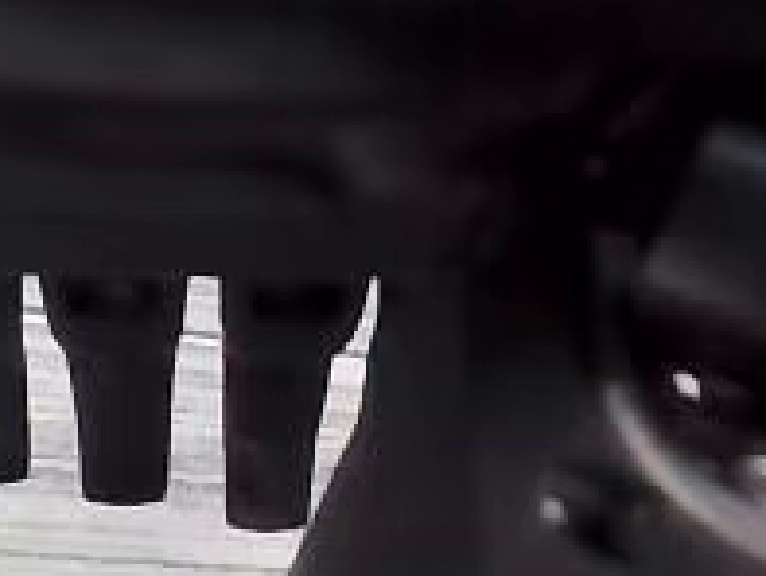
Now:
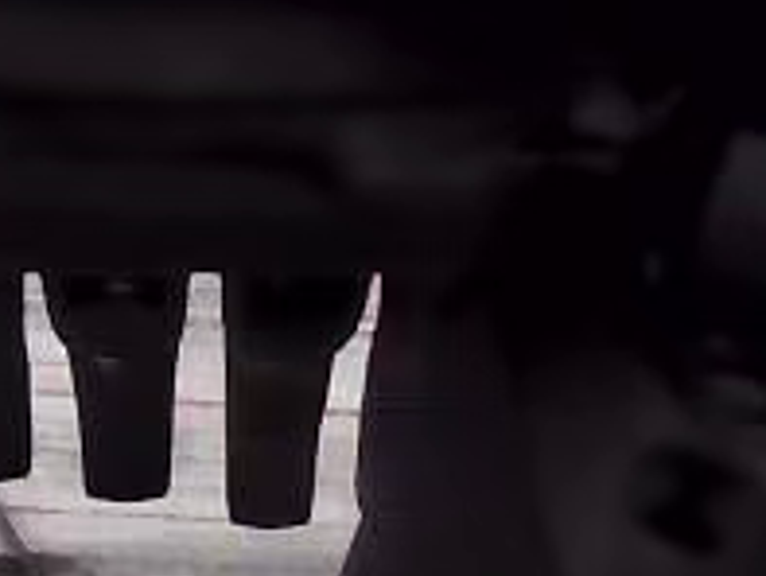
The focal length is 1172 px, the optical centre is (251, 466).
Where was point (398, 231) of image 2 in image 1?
on the gripper
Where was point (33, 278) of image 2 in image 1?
on the gripper
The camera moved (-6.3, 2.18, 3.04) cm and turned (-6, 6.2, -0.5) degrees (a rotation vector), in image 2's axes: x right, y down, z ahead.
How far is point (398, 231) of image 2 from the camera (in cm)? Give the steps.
In image 1: it moves with the camera, so can't triangulate
Estimated depth ~ 7.1 cm
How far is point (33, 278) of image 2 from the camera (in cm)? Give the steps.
In image 1: it moves with the camera, so can't triangulate
Estimated depth ~ 6.7 cm
